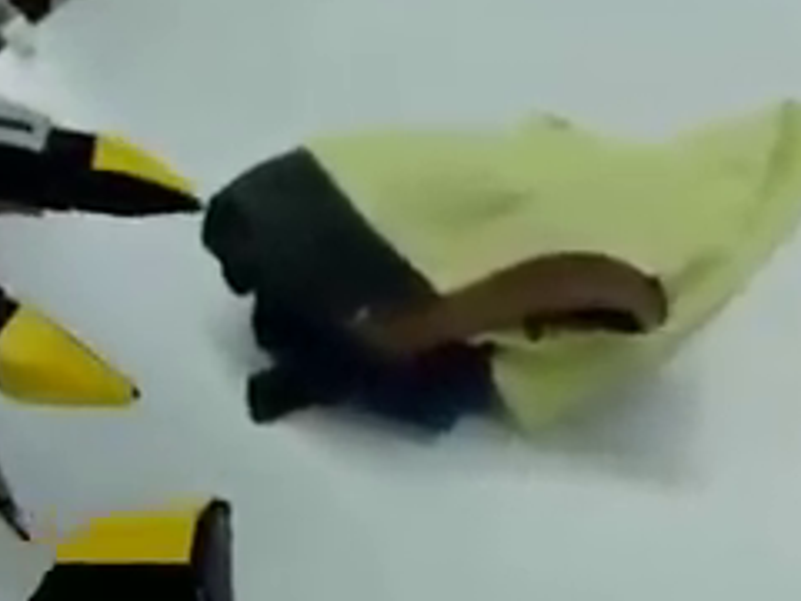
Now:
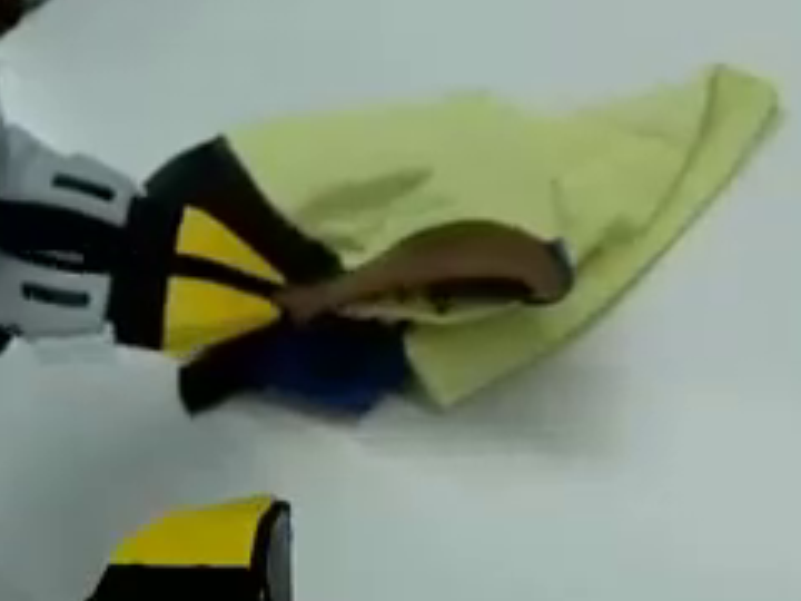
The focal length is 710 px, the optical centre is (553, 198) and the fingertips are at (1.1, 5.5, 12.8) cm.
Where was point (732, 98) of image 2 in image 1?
out of view
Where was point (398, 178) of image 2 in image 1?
[492, 204]
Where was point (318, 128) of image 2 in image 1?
[408, 148]
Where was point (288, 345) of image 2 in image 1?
[370, 362]
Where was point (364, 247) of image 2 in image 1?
[460, 271]
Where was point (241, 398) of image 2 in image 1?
[314, 412]
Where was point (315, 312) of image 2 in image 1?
[424, 337]
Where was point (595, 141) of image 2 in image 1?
[689, 178]
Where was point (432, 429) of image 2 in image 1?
[512, 449]
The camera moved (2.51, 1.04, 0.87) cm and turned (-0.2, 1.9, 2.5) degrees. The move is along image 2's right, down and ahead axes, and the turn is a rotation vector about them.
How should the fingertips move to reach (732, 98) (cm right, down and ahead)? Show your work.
Same point in image 1: out of view, so can't triangulate
Depth by eye ~ 31.3 cm
Right of the camera ~ 8.1 cm
Down from the camera ~ -4.5 cm
From the fingertips = (right, down, depth) - fingertips = (8.1, -4.5, 31.3) - (1.1, 5.5, 12.8) = (7.0, -10.0, 18.5) cm
Between the fingers? no
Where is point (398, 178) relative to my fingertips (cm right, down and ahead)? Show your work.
Same point in image 1: (492, 204)
Lens distortion: small
Without the rotation = (492, 204) rotated by (0.2, -1.9, -2.5) degrees = (468, 205)
Parallax in x = 468 - 398 = 70 px
Pixels from centre = 468 - 553 = -85 px
Depth = (focal length * move right - pixels from centre * move ahead) / parallax = (710 * 2.51 - (-85) * 0.87) / 70 = (1782.1 - (-73.95)) / 70 = 1856.05 / 70 = 26.5 cm
Right of the camera = (x - centre x) * depth / focal length = (398 - 553) * 26.5 / 710 = -5.8 cm
Down from the camera = (y - centre y) * depth / focal length = (178 - 198) * 26.5 / 710 = -0.7 cm
From the fingertips = (right, down, depth) - fingertips = (-5.8, -0.7, 26.5) - (1.1, 5.5, 12.8) = (-6.9, -6.2, 13.7) cm
Between the fingers? no
